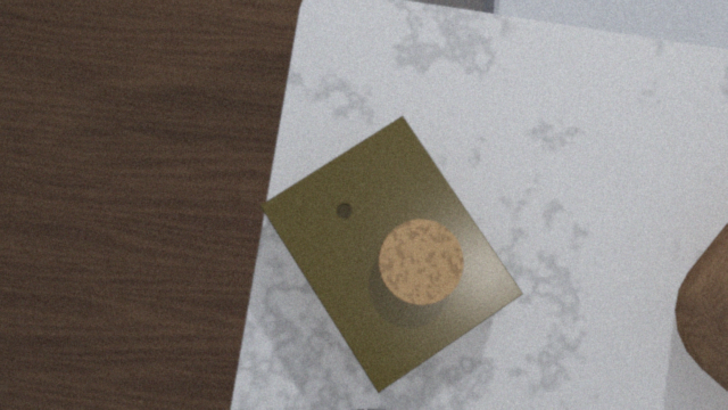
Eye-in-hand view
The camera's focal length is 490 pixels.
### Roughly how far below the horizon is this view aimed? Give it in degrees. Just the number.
83

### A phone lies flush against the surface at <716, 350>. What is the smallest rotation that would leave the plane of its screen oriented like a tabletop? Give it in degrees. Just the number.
90

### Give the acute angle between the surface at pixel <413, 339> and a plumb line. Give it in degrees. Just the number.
90

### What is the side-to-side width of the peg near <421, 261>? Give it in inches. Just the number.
1.2

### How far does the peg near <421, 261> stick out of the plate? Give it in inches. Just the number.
0.3

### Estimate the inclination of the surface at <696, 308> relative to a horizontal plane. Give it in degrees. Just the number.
90

